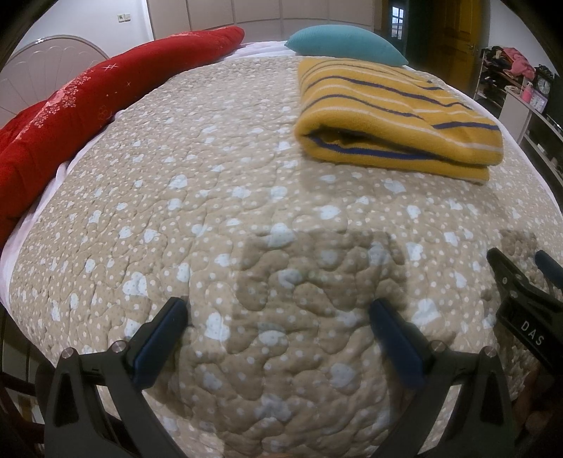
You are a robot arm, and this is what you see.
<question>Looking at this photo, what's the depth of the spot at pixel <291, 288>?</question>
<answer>About 10.7 cm.</answer>
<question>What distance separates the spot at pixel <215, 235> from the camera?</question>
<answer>About 13.0 cm.</answer>
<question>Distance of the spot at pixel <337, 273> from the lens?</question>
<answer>About 11.0 cm.</answer>
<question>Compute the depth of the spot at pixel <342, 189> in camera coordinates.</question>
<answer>About 14.6 cm.</answer>
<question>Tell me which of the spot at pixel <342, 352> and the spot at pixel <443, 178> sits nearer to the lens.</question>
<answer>The spot at pixel <342, 352>.</answer>
